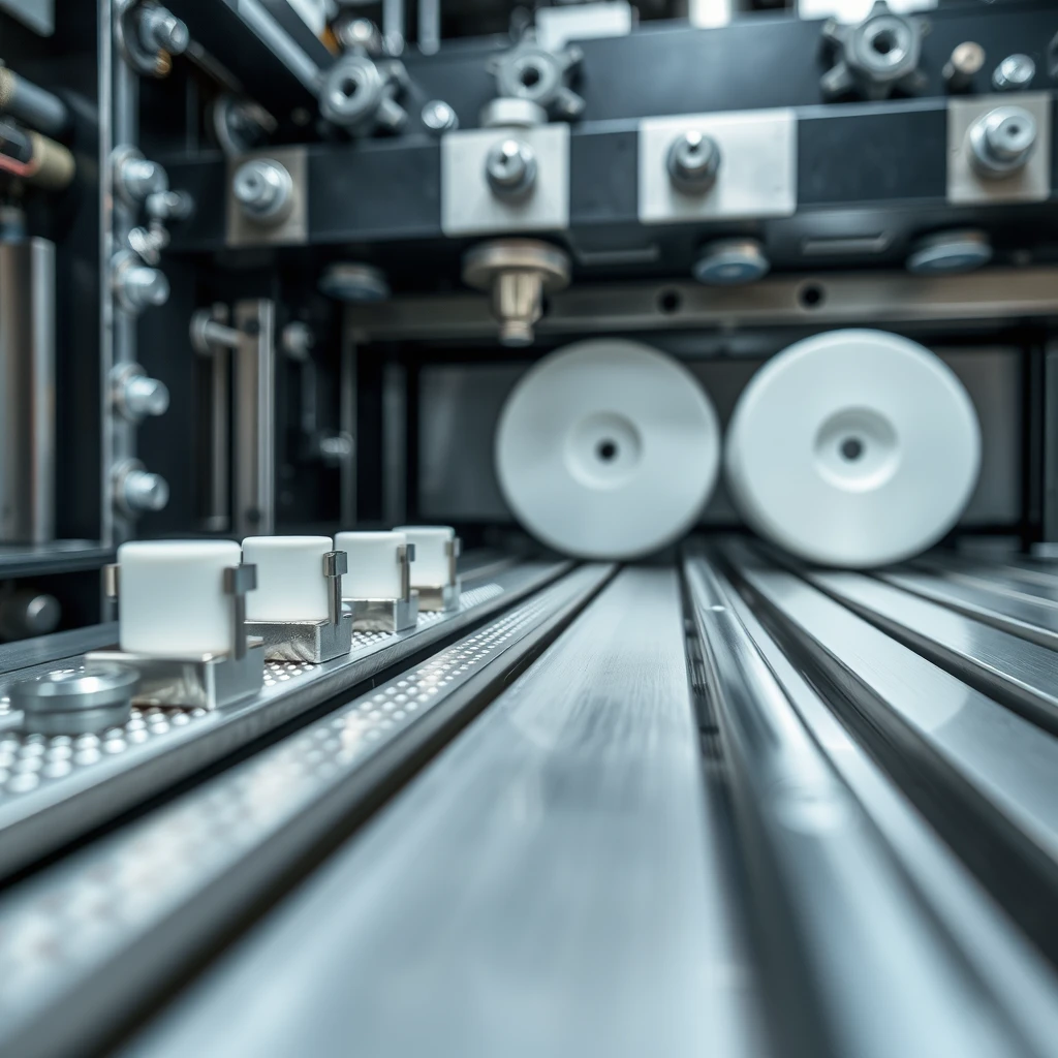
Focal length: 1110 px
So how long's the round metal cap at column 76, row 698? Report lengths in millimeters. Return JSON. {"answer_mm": 29}
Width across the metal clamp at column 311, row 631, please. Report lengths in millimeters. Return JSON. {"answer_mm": 34}
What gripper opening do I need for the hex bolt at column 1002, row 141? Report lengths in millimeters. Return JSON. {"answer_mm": 28}
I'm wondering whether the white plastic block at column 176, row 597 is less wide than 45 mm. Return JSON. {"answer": true}
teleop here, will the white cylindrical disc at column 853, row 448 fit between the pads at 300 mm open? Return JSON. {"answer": true}
